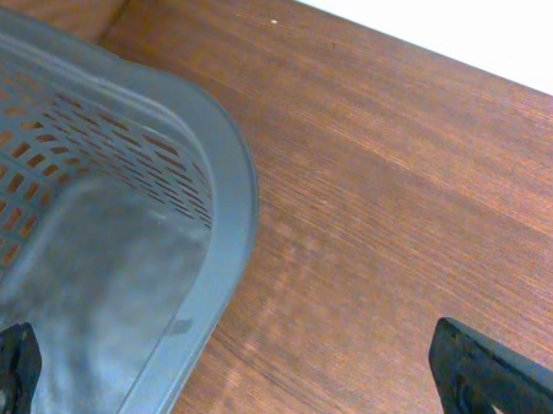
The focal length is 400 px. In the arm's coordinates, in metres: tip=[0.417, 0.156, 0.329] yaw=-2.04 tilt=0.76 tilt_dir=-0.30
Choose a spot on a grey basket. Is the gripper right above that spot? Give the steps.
Grey basket: at (6, 123)
Where the gripper would land: (287, 326)
Gap right in the image ≈ -0.232 m
Gap up in the image ≈ 0.167 m
Image right, in the arm's axes = (cos(yaw), sin(yaw)) = (cos(-2.04), sin(-2.04)) = (-0.452, -0.892)
Image up, in the arm's axes = (-sin(yaw), cos(yaw)) = (0.892, -0.452)
Move = gap right * image right + gap up * image up = -0.232 * (-0.452, -0.892) + 0.167 * (0.892, -0.452) = (0.254, 0.131) m
New position = tip + move = (0.417, 0.156) + (0.254, 0.131) = (0.671, 0.287) m
Distance to move = sqrt(0.254^2 + 0.131^2) = 0.286 m
Lined up (within 0.02 m)? 0.286 >= 0.02, so no
